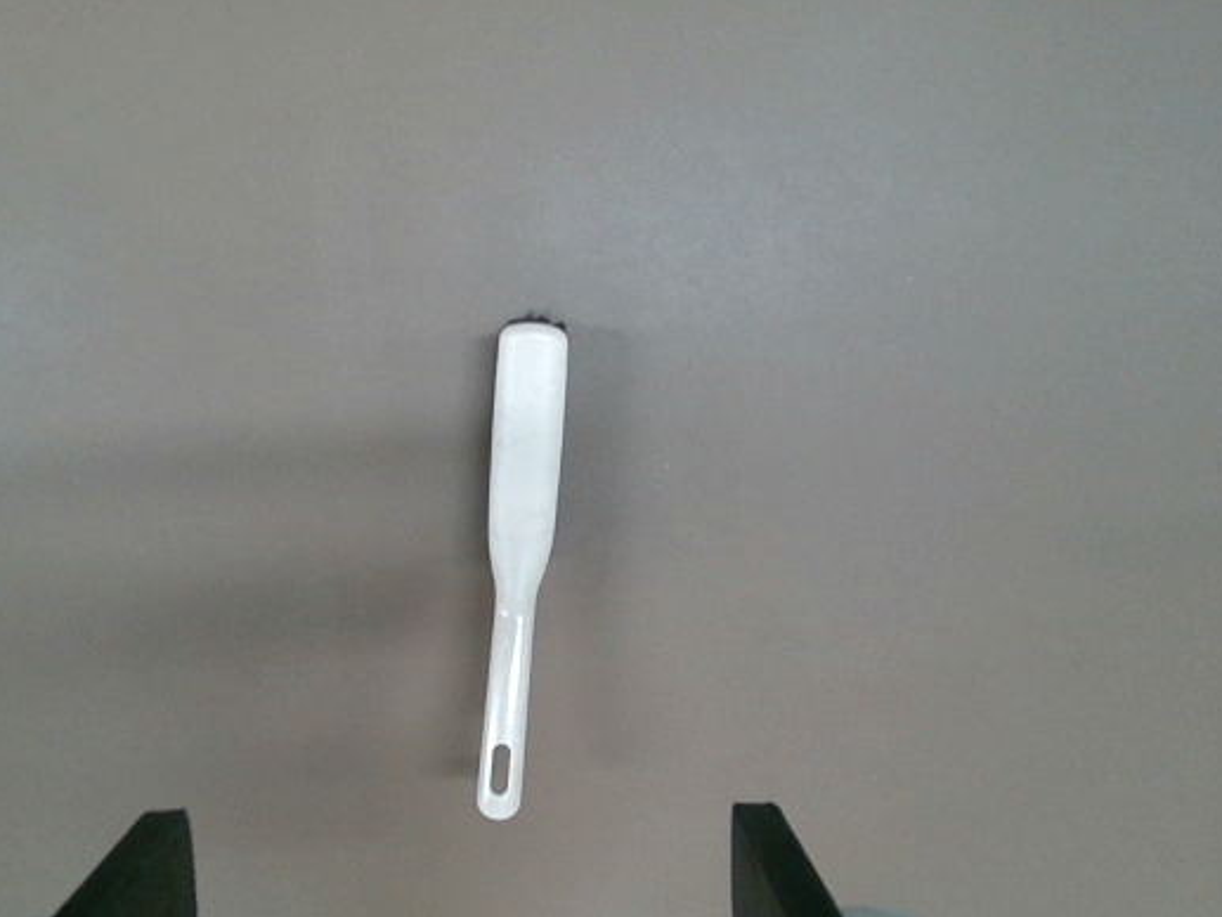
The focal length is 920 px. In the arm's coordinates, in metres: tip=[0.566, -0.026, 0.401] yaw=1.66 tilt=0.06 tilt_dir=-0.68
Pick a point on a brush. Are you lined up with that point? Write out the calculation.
Brush: pixel (523, 540)
Spot straight below the gripper: (522, 497)
Offset right in the image ≈ 0.000 m
Offset up in the image ≈ -0.024 m
Image right, in the arm's axes = (cos(yaw), sin(yaw)) = (cos(1.66), sin(1.66)) = (-0.089, 0.996)
Image up, in the arm's axes = (-sin(yaw), cos(yaw)) = (-0.996, -0.089)
Move = offset right × image right + offset up × image up = 0.000 × (-0.089, 0.996) + (-0.024) × (-0.996, -0.089) = (0.024, 0.002) m
Goal = tip + move = (0.566, -0.026) + (0.024, 0.002) = (0.590, -0.024) m
Distance to move = √(0.024² + 0.002²) = 0.024 m
Lined up (within 0.02 m)? 0.024 ≥ 0.02, so no
